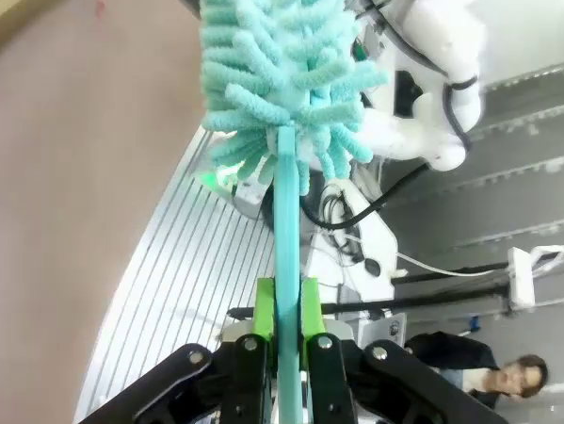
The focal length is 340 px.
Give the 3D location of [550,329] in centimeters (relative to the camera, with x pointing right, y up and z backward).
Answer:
(184.9, -80.7, -173.6)

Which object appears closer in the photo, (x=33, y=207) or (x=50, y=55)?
(x=33, y=207)

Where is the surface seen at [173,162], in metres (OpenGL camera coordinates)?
(-0.220, 0.100, -0.668)

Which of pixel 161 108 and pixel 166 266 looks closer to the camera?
pixel 161 108

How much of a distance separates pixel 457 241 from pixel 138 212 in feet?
8.889

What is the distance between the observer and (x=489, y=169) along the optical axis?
2.754m

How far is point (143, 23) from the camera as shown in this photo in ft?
2.124

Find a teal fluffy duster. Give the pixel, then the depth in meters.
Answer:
[273,66], 0.116 meters

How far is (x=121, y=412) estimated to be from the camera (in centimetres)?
7.4

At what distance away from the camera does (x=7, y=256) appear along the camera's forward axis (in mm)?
392

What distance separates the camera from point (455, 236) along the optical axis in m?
2.683

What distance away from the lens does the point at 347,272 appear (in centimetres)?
114.1

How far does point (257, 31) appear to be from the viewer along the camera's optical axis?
113 millimetres

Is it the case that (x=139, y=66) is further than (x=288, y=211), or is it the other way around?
(x=139, y=66)

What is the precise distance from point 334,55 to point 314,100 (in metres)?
0.021

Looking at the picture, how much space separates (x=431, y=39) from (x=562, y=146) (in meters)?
2.937

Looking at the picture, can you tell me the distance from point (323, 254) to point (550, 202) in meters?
2.345

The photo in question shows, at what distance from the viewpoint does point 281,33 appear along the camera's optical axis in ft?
0.395
